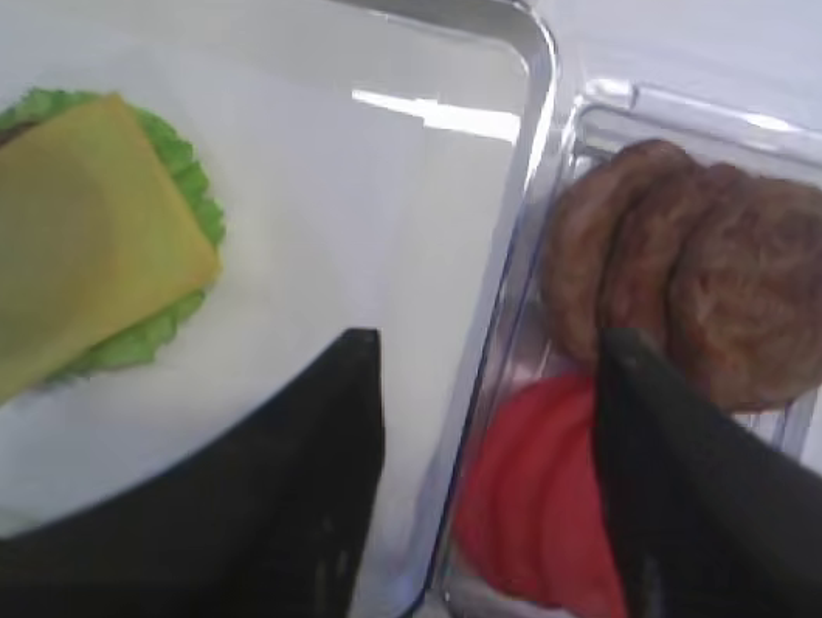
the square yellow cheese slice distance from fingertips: 21.1cm
